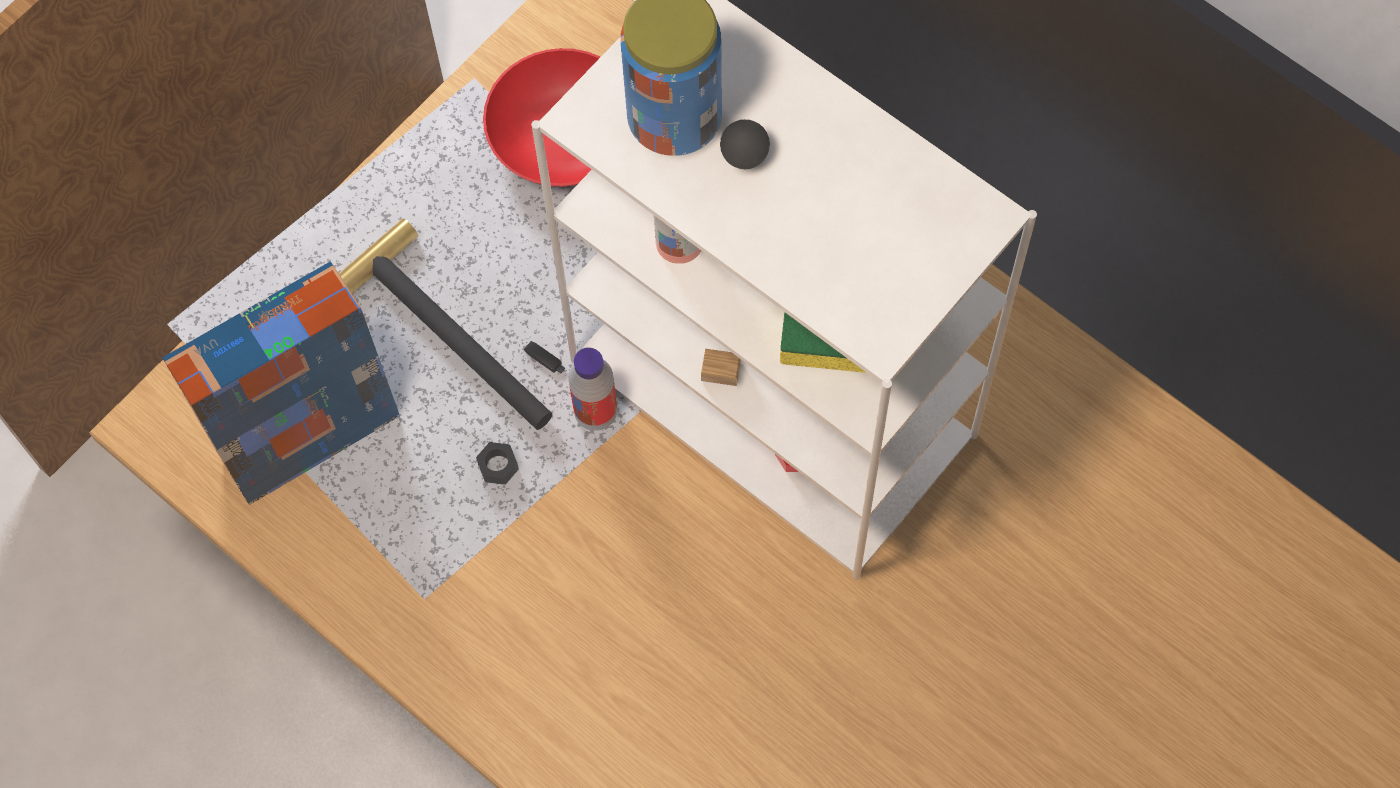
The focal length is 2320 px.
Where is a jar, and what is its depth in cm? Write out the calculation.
Pixel: (672, 74)
Edges: (623, 77), (721, 77)
Size in the image = 721 - 623 = 98 px
True size: about 8.1 cm
Distance from the camera = focal length * true size / size in the image = 2320 * 8.1 / 98 = 191.8 cm
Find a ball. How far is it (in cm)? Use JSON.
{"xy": [744, 144], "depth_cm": 197.4}
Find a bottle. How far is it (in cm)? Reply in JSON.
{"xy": [592, 390], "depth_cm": 238.9}
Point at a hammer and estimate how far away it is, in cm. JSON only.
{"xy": [438, 318], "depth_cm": 250.8}
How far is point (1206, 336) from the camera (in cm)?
260.6
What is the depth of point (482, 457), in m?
2.452
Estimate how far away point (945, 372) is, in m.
2.122
